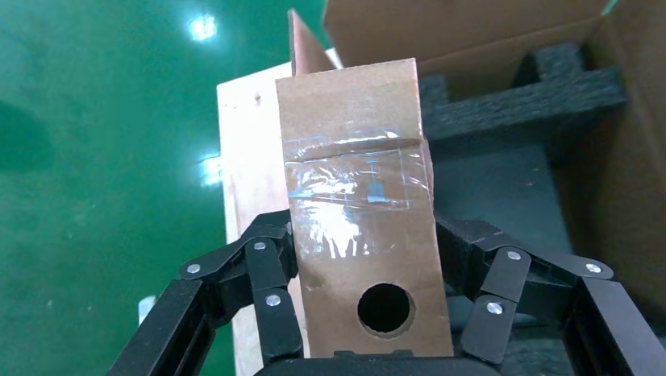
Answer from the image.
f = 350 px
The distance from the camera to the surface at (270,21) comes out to 52 centimetres.
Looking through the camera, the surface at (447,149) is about 43 centimetres away.
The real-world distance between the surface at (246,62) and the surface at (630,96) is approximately 46 centimetres.
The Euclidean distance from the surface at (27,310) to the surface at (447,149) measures 73 centimetres.
